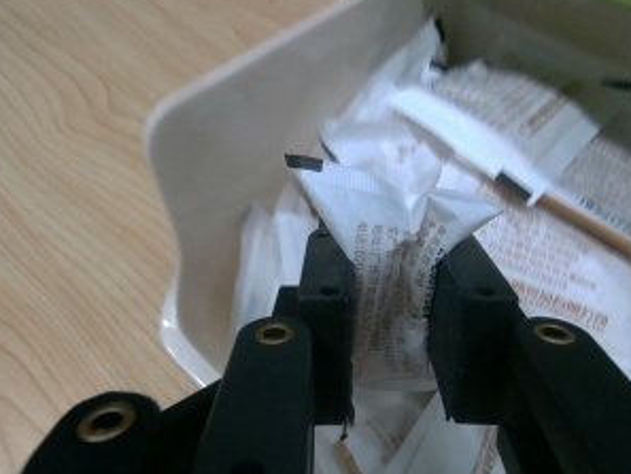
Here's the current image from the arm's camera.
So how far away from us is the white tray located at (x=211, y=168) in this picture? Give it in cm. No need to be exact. about 12 cm
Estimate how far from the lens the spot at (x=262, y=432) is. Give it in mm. about 53 mm
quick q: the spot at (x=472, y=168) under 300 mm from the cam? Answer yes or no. yes
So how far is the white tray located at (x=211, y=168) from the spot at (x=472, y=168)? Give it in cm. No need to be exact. about 7 cm
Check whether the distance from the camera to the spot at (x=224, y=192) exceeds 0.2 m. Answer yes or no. no
